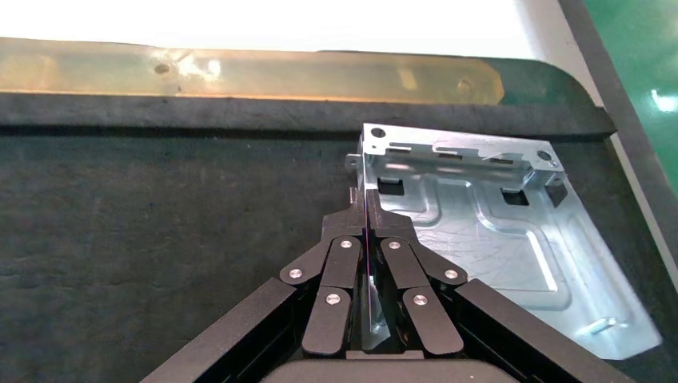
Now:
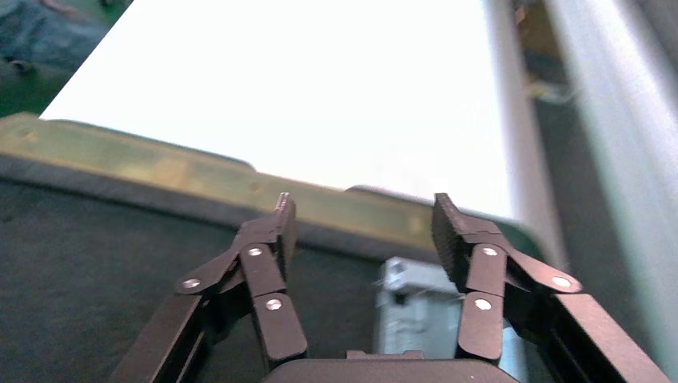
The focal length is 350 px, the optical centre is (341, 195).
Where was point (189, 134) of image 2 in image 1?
[65, 32]
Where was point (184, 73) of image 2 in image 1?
out of view
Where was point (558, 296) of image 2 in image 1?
on the gripper
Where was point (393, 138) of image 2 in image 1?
out of view
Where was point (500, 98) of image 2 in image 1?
out of view
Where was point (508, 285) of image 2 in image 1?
on the gripper
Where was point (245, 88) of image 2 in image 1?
out of view
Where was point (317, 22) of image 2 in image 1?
out of view
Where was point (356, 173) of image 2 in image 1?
[315, 39]
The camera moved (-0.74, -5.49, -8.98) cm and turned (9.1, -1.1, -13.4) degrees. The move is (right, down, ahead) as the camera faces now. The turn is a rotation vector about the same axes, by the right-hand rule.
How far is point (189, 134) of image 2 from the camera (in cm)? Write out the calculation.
In image 1: (65, 32)
Lens distortion: small
Corrected for the turn = (65, 32) rotated by (-9.1, 1.1, 13.4) degrees = (129, 44)
Shift in y = 44 - 134 = -90 px
Pixels from centre = 44 - 195 = -151 px
Depth = (focal length * move down - pixels from centre * move ahead) / shift = (350 * (-5.49) - (-151) * (-8.98)) / (-90) = (-1921.5 - 1355.98) / (-90) = -3277.48 / (-90) = 36.4 cm
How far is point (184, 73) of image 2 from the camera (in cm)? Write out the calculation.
In image 1: out of view, so can't triangulate
Estimated depth ≈ 40.3 cm
